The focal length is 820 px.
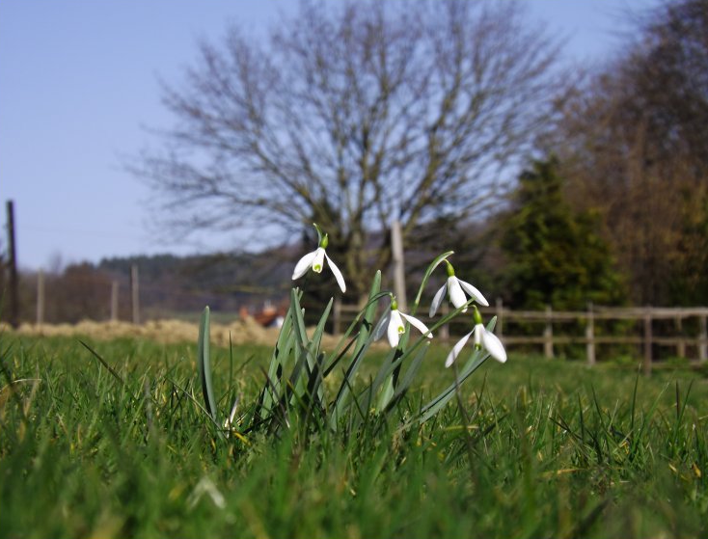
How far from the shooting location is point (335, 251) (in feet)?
72.1

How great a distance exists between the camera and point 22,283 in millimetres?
26420

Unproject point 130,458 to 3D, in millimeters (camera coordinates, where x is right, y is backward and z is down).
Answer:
(-452, -1664, 383)

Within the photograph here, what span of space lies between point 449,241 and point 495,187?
1.95 m

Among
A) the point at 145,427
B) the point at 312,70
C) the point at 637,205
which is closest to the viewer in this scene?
the point at 145,427

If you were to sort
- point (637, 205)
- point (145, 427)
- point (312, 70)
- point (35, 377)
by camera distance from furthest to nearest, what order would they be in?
point (637, 205) → point (312, 70) → point (35, 377) → point (145, 427)

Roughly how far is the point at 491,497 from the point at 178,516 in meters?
0.62

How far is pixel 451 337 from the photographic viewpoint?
811 inches

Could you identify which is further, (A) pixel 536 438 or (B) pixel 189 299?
(B) pixel 189 299

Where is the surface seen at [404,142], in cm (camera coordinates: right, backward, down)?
(127, -2051, -319)

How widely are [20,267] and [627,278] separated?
18473 mm

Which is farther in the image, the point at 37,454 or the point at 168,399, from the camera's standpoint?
the point at 168,399

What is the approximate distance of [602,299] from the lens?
2066 centimetres

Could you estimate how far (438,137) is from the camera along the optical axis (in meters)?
20.7

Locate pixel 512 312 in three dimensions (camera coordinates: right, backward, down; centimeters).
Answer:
(376, -1938, 103)

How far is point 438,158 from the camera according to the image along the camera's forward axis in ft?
68.3

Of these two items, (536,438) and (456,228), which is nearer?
(536,438)

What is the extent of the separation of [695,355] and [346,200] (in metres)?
9.46

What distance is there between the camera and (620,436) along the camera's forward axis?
2.54 m

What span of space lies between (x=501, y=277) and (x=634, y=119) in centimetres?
752

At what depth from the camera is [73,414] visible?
2216mm

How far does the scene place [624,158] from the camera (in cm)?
2390

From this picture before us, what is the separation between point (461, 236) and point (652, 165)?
8.14 m
